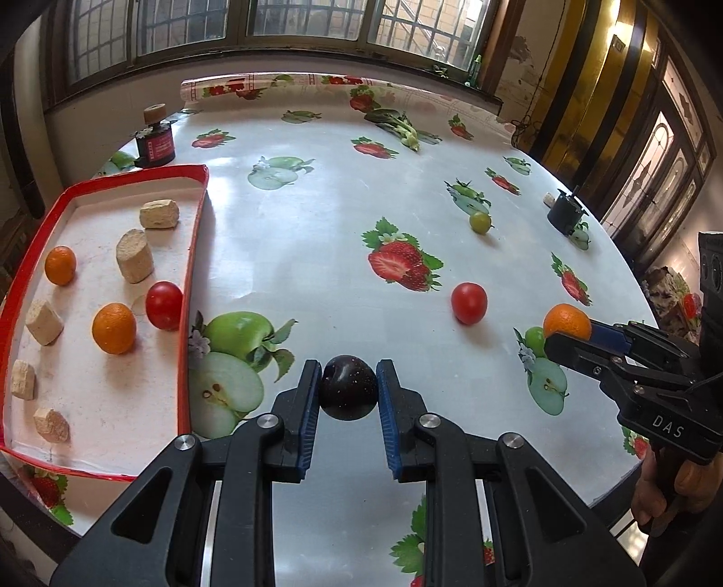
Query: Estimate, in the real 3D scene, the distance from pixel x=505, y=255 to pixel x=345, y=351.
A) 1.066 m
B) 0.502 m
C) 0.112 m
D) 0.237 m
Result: D
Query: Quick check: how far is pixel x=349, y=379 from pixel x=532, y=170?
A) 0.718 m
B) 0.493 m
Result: A
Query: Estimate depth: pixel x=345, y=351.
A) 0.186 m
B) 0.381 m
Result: A
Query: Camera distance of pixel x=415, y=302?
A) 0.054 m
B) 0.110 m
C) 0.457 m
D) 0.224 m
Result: D
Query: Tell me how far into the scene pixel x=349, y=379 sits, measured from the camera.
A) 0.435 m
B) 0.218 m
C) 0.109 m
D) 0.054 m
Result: C
